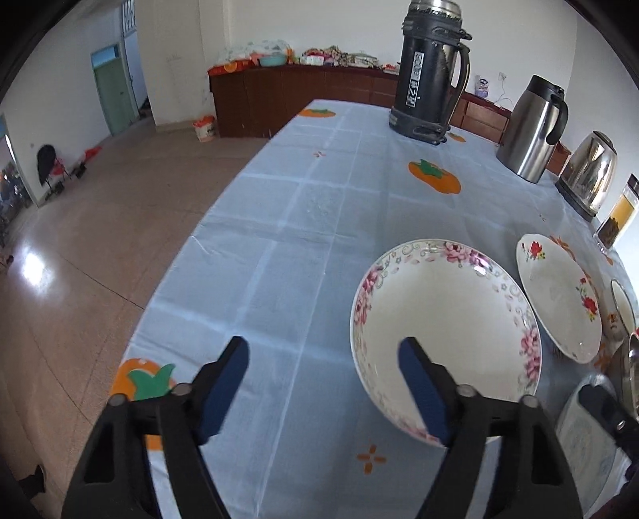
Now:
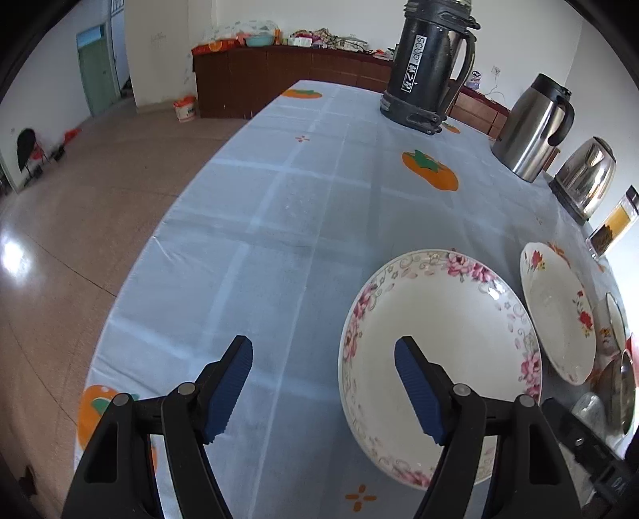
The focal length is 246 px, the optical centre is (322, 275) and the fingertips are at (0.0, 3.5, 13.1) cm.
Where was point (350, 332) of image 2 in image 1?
[361, 302]
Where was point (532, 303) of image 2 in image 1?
[531, 287]
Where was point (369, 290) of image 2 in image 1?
[376, 270]
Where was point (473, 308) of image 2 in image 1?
[472, 289]
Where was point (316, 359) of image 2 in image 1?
[333, 330]
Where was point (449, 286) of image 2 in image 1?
[448, 271]
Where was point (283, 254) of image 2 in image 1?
[305, 248]
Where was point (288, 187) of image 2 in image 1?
[308, 195]
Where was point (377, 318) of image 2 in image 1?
[384, 295]
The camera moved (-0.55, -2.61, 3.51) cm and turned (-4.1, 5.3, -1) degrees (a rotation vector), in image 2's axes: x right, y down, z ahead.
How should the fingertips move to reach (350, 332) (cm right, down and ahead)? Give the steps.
Same point in image 1: (361, 302)
Lens distortion: small
With the camera's turn undone = (361, 302) rotated by (4.1, -5.3, 1) degrees = (337, 285)
Parallax in y = 285 − 332 = -47 px
Pixels from centre = 285 − 275 = 10 px
Depth = (focal length × move down − pixels from centre × move ahead) / parallax = (246 × (-2.61) − 10 × 3.51) / (-47) = (-642.06 − 35.1) / (-47) = -677.16 / (-47) = 14.4 cm
Right of the camera ≈ 1.7 cm
Down from the camera ≈ 3.5 cm
Offset = (right, down, depth) − fingertips = (1.7, 3.5, 14.4) − (0.0, 3.5, 13.1) = (1.7, 0.0, 1.3) cm
Between the fingers? maybe
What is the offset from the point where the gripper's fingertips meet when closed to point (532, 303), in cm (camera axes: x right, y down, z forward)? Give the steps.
Same point in image 1: (531, 287)
Lens distortion: large, but it mostly cancels out here
With the camera's turn undone = (531, 287) rotated by (4.1, -5.3, 1) degrees = (494, 272)
Parallax in x = 494 − 532 = -38 px
Pixels from centre = 494 − 322 = 172 px
Depth = (focal length × move right − pixels from centre × move ahead) / parallax = (246 × (-0.55) − 172 × 3.51) / (-38) = (-135.3 − 603.72) / (-38) = -739.02 / (-38) = 19.4 cm
Right of the camera ≈ 22.9 cm
Down from the camera ≈ 3.1 cm
Offset = (right, down, depth) − fingertips = (22.9, 3.1, 19.4) − (0.0, 3.5, 13.1) = (22.9, -0.4, 6.3) cm
Between the fingers? no
